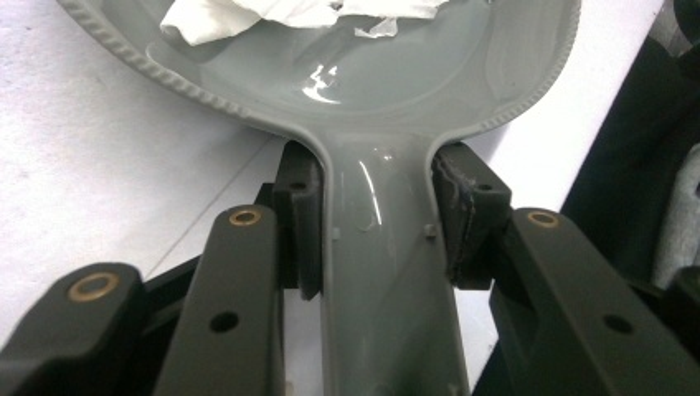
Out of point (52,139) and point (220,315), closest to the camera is point (220,315).
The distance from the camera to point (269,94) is 113 mm.
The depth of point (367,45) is 125 mm.
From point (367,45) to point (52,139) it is 100 mm.
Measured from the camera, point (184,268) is 75 mm away.
